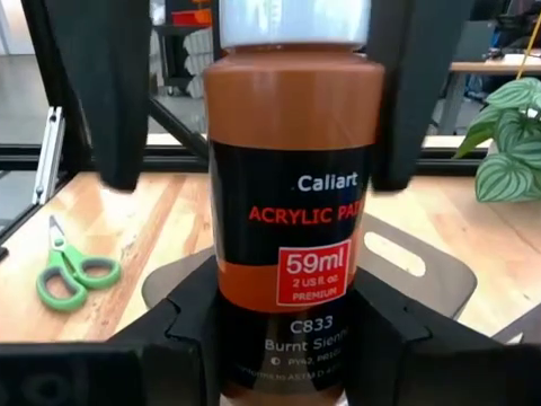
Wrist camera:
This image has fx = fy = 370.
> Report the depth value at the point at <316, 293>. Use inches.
The point at <316, 293> sits about 2.9 in away.
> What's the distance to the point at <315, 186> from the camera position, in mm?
66 mm or so.
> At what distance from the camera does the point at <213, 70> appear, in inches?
It's about 2.6 in away.
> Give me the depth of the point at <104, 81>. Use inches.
2.3 in.
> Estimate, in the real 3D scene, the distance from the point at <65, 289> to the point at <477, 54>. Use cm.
They're about 223.4 cm apart.
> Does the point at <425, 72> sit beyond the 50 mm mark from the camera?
Yes.
